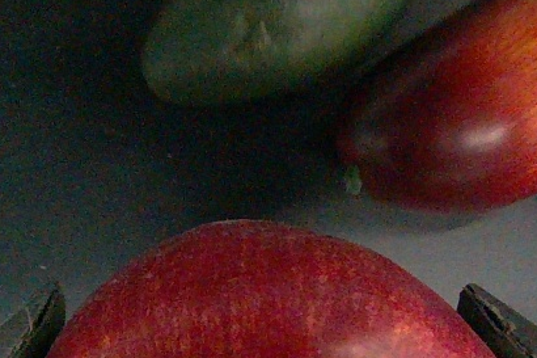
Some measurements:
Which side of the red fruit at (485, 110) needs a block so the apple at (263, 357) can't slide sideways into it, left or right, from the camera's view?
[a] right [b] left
b
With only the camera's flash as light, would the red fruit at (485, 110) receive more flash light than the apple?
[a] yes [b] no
b
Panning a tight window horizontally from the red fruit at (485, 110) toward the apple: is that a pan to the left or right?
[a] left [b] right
a
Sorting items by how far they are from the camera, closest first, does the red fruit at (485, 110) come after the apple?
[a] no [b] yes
b
